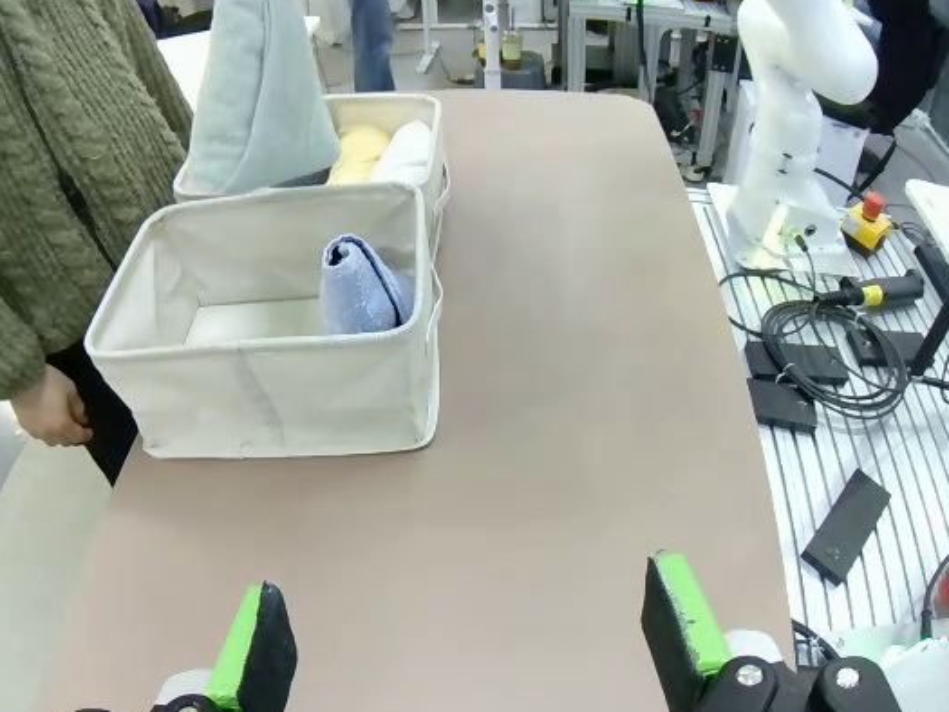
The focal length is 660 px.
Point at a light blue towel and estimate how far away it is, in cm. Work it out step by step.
Location: (366, 297)
Opposite edges: (366, 244), (366, 331)
Apparent span = 331 - 244 = 87 px
Real span ≈ 6.6 cm
Distance from the camera = focal length × real span / apparent span = 660 × 6.6 / 87 = 50.1 cm
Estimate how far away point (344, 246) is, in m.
0.47
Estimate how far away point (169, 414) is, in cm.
55.4
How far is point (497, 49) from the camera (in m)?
2.16
